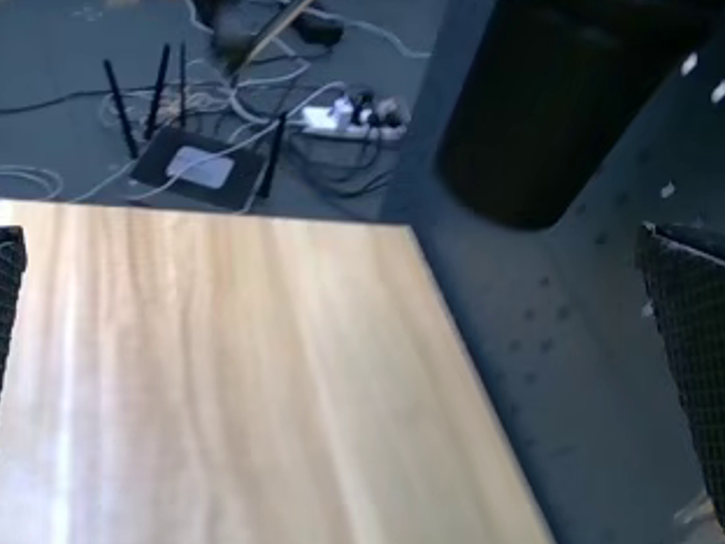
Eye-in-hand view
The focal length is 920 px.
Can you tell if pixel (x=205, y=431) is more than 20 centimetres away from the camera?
Yep
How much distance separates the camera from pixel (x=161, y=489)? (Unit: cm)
44.3 centimetres
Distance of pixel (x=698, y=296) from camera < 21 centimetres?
Yep
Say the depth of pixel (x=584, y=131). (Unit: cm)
35.1 centimetres
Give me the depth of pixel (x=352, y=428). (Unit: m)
0.512 metres
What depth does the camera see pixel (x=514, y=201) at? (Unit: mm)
380 millimetres
